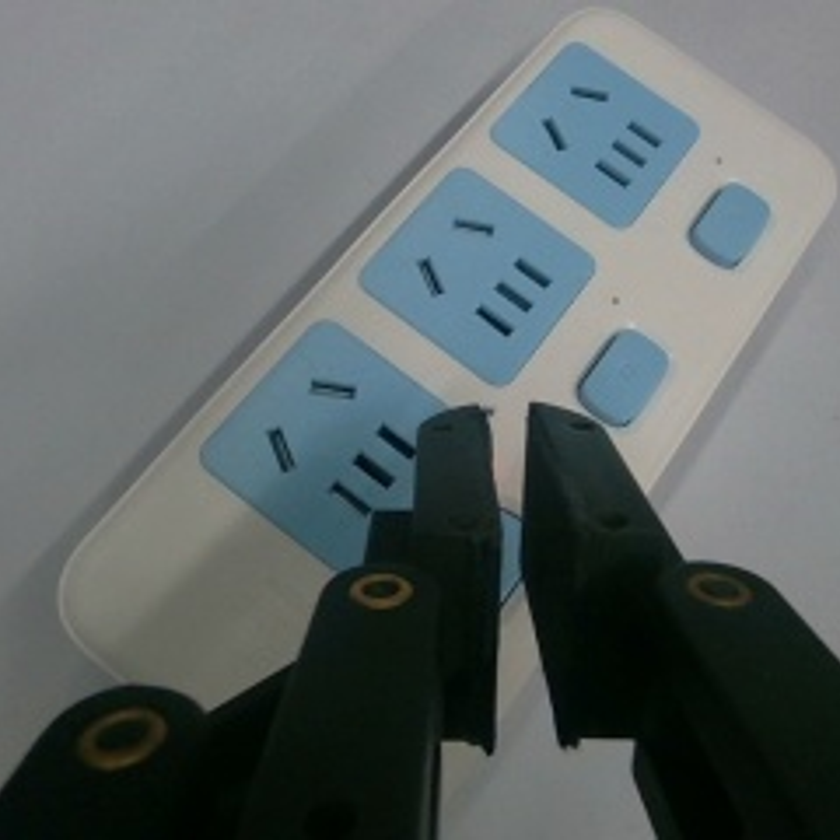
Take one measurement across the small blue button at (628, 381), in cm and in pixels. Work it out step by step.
True span: about 1.2 cm
Edge pixels: (595, 359), (648, 394)
Span in the image = sqrt((648 - 595)^2 + (394 - 359)^2) = 64 px
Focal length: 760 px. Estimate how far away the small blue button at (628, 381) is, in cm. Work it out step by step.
Depth = focal length * true span / span in the image = 760 * 1.2 / 64 = 14.2 cm
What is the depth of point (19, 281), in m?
0.16
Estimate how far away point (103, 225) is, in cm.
16.7
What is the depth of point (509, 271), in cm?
14.4
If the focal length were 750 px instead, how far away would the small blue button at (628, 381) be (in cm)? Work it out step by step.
Depth = focal length * true span / span in the image = 750 * 1.2 / 64 = 14.1 cm
